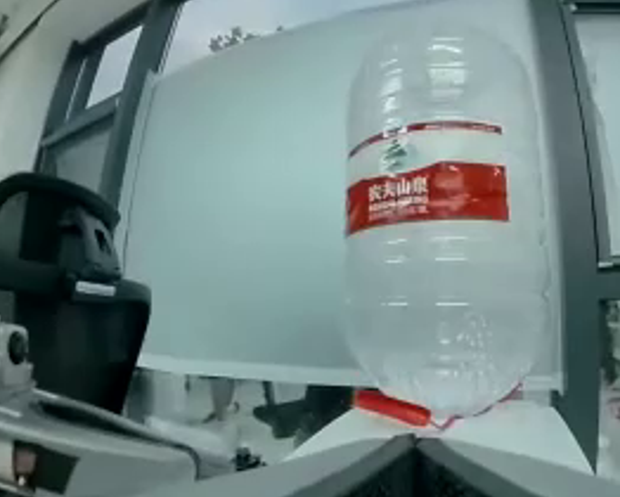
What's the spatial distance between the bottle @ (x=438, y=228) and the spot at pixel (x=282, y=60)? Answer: 1.20 meters
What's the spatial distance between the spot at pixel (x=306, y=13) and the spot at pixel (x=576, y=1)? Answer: 0.95 meters
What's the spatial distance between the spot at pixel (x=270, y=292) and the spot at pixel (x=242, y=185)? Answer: 0.38 meters
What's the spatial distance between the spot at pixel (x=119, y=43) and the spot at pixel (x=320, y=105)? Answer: 1.60 meters
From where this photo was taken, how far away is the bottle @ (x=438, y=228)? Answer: 0.30 meters
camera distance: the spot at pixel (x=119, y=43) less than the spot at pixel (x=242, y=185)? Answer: no
